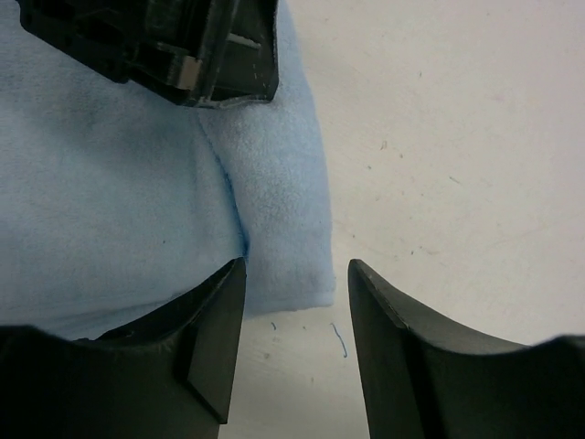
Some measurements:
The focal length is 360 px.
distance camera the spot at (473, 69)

0.281 metres.

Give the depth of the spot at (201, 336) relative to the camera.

0.083 metres.

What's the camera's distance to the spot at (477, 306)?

0.264 metres.

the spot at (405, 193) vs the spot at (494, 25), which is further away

The spot at (494, 25).

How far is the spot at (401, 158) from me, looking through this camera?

0.254 metres.

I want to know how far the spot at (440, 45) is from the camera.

0.273 metres.

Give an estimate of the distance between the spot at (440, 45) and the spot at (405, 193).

0.122 metres.

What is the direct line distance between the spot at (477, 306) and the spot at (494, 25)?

0.229 metres.

